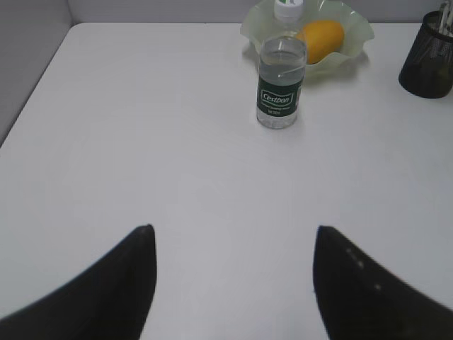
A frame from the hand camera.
You point straight at the bottle at (x=284, y=52) after moving 6.1 cm right and 4.6 cm up.
Measured along the approach axis, the fingertips are short of the bottle at (x=284, y=52) by 31.9 cm.
